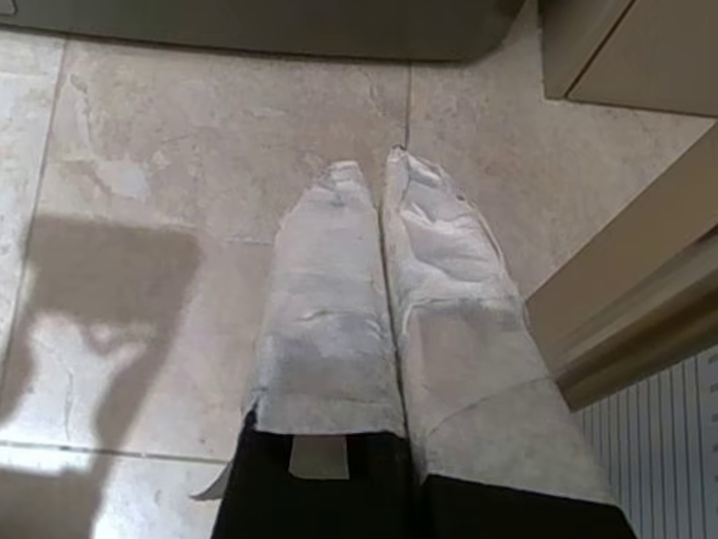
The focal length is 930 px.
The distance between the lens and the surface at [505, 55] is 35.6 inches.
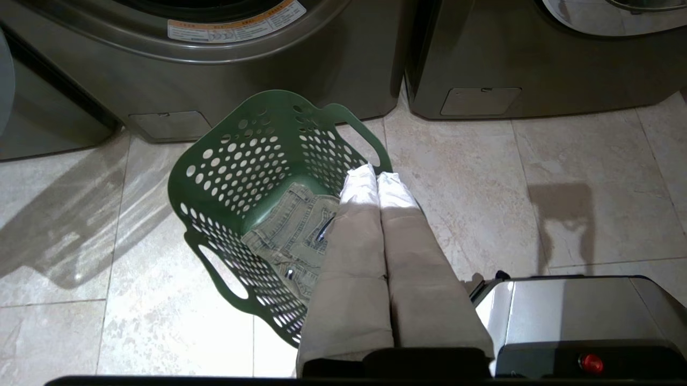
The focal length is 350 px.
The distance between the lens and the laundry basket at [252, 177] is 28.2 inches.
